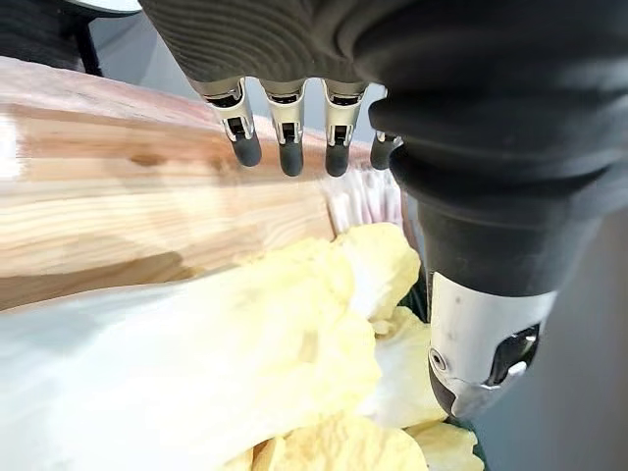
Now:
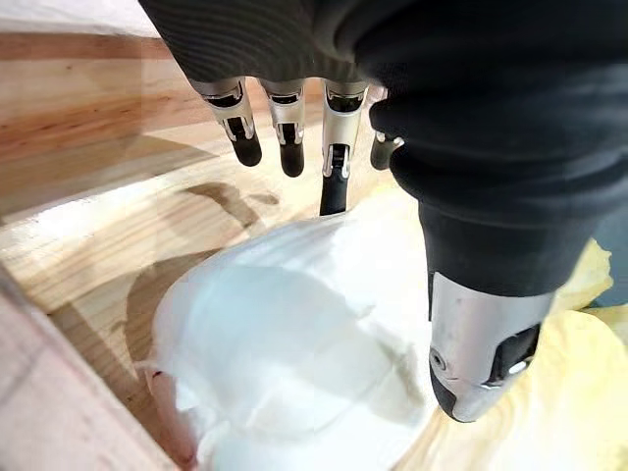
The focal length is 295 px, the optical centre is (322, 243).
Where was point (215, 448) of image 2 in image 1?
out of view
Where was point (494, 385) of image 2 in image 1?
on the gripper
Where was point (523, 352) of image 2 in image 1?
on the gripper
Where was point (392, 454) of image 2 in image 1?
out of view
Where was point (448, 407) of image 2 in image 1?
on the gripper
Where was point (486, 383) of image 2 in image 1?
on the gripper
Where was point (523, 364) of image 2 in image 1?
on the gripper
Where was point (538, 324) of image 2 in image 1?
on the gripper
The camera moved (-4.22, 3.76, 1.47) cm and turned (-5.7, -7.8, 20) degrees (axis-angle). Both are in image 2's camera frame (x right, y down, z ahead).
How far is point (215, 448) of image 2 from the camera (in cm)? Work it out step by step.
Match in image 1: out of view, so can't triangulate
Depth by eye: about 11.0 cm
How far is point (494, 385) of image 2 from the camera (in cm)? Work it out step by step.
Match in image 1: it moves with the camera, so can't triangulate
Depth by eye: about 8.2 cm
